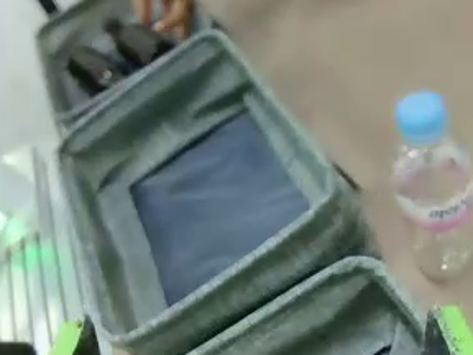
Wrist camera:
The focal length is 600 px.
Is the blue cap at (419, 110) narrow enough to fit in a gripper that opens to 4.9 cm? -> Yes
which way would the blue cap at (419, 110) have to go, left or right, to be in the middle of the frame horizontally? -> Left
